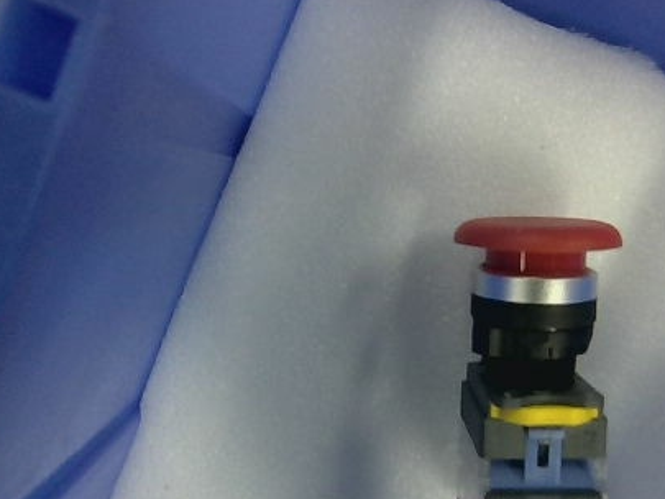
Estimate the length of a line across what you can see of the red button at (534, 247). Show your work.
Real size ~ 3.3 cm
Opposite edges: (478, 247), (618, 247)
Size in the image = 618 - 478 = 140 px
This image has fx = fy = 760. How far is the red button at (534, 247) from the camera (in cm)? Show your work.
Depth = focal length * real size / size in the image = 760 * 3.3 / 140 = 17.9 cm
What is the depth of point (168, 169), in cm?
14.3
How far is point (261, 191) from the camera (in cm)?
20.1
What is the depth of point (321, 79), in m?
0.20
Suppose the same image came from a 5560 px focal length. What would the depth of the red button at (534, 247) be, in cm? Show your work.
Depth = focal length * real size / size in the image = 5560 * 3.3 / 140 = 131.1 cm
